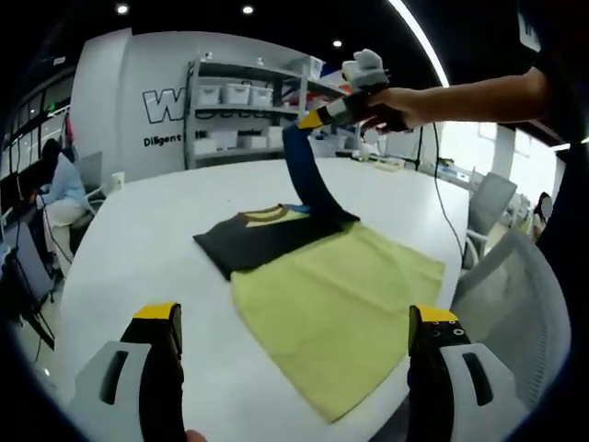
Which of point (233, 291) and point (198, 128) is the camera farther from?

point (198, 128)

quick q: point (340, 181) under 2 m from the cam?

yes

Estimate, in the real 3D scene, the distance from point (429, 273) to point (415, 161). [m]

roughly 2.097 m

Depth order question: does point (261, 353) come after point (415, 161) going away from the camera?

no

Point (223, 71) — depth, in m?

roughly 1.797 m

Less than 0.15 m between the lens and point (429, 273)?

no

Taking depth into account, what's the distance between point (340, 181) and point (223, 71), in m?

roughly 2.248 m

